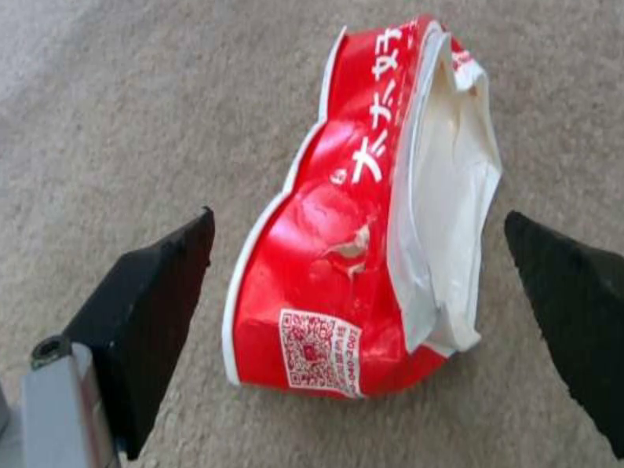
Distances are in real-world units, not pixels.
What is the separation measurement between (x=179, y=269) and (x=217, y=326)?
0.302 feet

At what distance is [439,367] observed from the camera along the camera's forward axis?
15.4 cm

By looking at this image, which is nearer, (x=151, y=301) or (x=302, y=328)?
(x=151, y=301)

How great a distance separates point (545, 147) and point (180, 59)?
0.258 metres

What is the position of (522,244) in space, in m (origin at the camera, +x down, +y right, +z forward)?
(0.002, 0.066, 0.115)

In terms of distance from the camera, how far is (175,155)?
0.257 m

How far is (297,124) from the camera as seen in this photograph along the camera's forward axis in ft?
0.759

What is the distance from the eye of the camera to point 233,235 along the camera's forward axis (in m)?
0.215

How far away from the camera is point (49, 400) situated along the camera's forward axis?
0.068 m

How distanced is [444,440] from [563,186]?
99mm

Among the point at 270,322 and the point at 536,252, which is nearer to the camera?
the point at 536,252

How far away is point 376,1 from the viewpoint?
0.828 ft

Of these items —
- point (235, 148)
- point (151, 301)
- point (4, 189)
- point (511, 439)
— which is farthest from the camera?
point (4, 189)

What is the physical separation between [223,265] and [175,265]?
105 mm

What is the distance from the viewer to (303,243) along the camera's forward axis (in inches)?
5.97

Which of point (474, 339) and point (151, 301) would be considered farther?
point (474, 339)

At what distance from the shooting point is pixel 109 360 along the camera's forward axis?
78 mm

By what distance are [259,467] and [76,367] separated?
0.345 feet

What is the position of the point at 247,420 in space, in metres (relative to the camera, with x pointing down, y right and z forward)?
(0.062, -0.029, 0.171)

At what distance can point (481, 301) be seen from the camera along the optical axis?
0.156 meters

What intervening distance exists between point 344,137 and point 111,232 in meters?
0.166

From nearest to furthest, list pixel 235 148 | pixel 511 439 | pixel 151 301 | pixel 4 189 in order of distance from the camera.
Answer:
pixel 151 301, pixel 511 439, pixel 235 148, pixel 4 189

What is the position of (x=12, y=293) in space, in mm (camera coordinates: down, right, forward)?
(29, -195, 255)
